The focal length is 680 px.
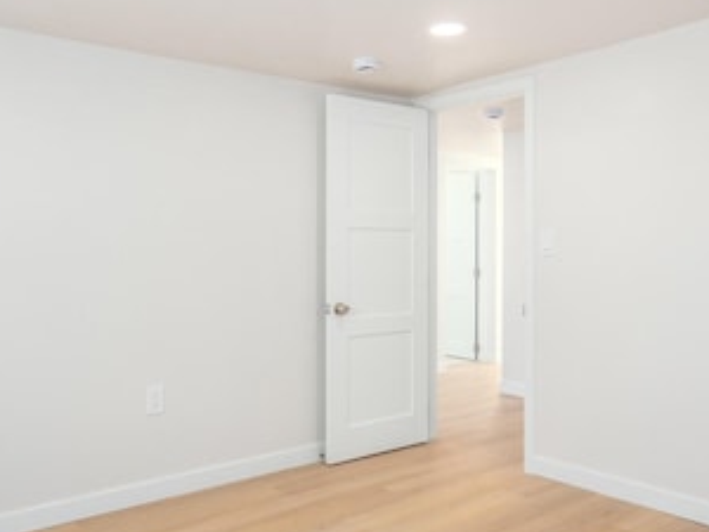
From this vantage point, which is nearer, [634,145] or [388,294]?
[634,145]

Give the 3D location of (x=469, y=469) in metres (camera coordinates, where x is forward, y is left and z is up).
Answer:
(3.94, -0.65, -1.15)

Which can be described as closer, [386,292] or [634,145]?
[634,145]

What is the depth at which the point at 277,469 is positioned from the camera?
395 centimetres

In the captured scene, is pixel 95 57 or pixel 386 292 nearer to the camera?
pixel 95 57

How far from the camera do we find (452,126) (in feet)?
18.1

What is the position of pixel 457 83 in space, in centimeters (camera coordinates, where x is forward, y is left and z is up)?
(419, -64, 113)

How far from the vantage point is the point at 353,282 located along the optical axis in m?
4.12

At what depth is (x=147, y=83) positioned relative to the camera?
343 centimetres

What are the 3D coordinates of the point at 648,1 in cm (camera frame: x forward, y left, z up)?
(275, -120, 109)

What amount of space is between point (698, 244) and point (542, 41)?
1.21m

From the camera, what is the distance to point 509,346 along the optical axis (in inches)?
236

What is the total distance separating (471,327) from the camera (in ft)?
25.2

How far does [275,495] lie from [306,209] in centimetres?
160

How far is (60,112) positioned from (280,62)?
1140 millimetres

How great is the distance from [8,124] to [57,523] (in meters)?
1.84

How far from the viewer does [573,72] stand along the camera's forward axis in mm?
3577

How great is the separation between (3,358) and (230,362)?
3.75ft

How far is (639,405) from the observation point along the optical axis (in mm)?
3371

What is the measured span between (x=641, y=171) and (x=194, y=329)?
2406mm

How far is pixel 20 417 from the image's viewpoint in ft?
10.2
